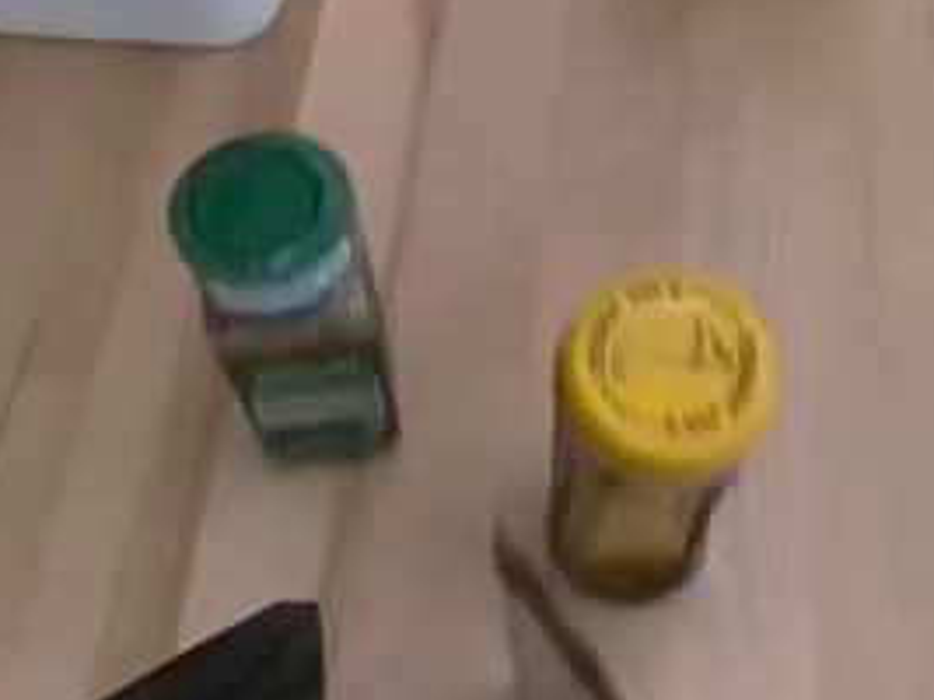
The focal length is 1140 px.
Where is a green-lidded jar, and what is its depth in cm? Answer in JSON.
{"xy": [267, 229], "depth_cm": 26.2}
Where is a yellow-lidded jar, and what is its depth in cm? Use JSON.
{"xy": [669, 344], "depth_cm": 25.1}
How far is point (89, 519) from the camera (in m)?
0.347
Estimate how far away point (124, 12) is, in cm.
40.8
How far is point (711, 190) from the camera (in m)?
0.401
